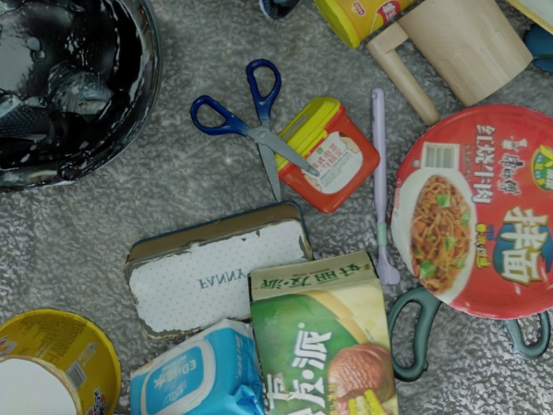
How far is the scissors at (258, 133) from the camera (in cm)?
76.1
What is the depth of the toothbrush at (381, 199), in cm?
81.6
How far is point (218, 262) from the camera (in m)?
0.756
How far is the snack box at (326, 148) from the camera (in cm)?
78.3
